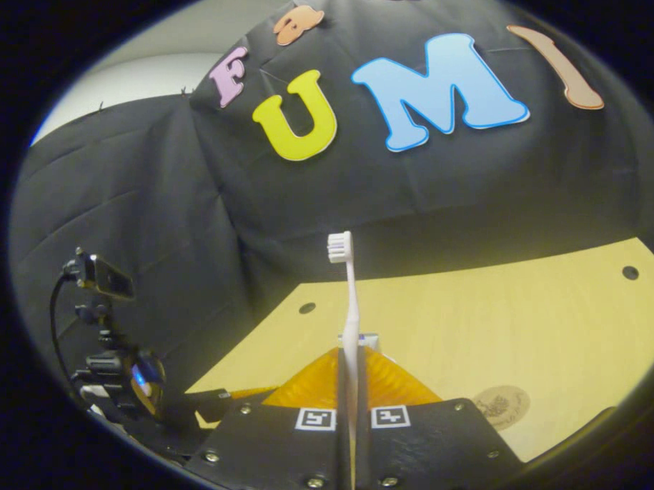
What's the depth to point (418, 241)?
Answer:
576 mm
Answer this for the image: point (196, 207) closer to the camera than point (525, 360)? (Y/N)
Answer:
N
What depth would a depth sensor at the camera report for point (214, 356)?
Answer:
848 mm
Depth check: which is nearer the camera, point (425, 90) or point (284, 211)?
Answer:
Point (425, 90)
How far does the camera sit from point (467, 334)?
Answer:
313 mm
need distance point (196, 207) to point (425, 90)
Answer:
978 mm
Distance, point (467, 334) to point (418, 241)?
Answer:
323 mm
